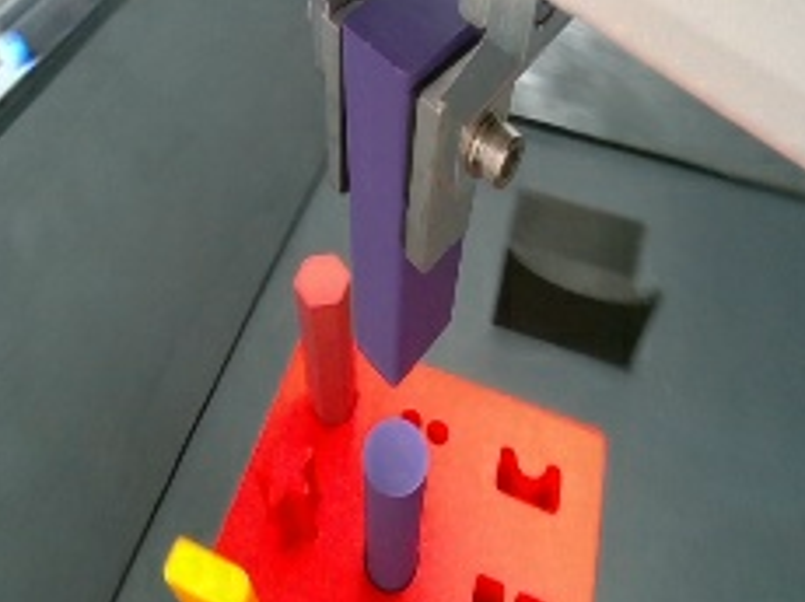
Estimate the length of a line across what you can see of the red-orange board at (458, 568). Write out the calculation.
Actual size: about 23.4 cm
Edges: (221, 550), (594, 579)
Apparent size = sqrt((594 - 221)^2 + (579 - 550)^2) = 374 px
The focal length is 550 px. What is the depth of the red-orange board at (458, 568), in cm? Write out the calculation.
Distance from the camera = focal length * actual size / apparent size = 550 * 23.4 / 374 = 34.4 cm
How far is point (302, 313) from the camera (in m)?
0.327
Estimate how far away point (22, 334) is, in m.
0.366
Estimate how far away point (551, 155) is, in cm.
60.4
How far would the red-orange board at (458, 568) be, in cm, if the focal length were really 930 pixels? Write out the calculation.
Distance from the camera = focal length * actual size / apparent size = 930 * 23.4 / 374 = 58.2 cm
